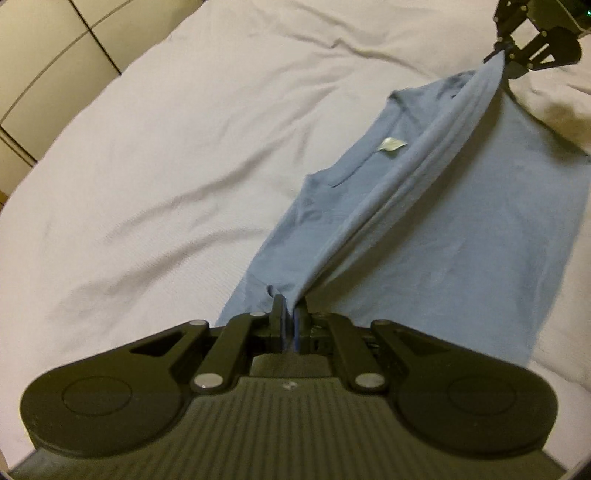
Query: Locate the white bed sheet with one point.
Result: <165, 147>
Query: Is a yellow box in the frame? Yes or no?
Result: No.
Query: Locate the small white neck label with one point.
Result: <391, 143>
